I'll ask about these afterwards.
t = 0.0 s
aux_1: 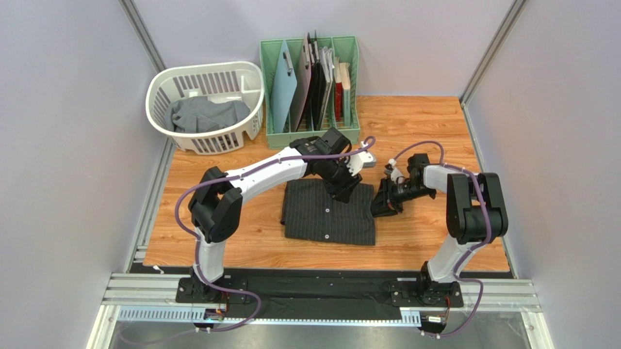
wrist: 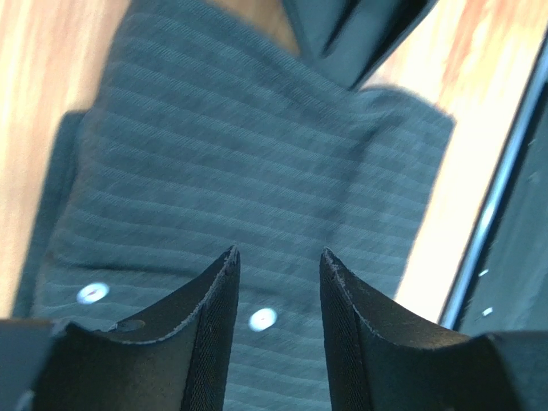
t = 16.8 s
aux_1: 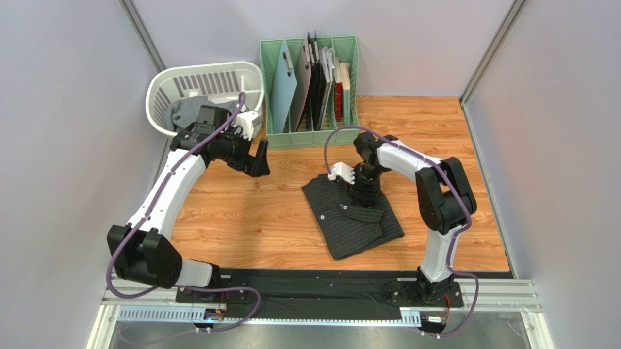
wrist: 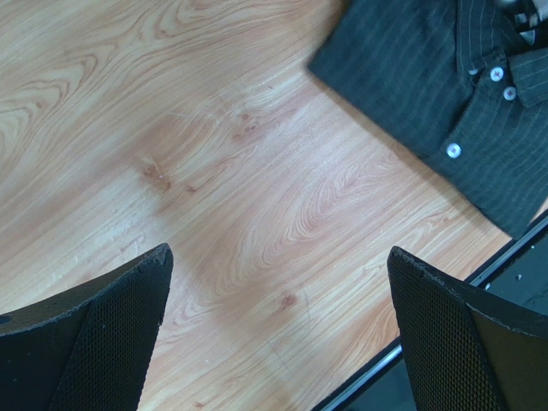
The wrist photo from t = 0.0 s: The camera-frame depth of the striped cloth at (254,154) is 21.2 cm.
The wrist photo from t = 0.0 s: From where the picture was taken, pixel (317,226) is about 21.5 cm away.
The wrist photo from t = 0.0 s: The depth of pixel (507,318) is 31.7 cm.
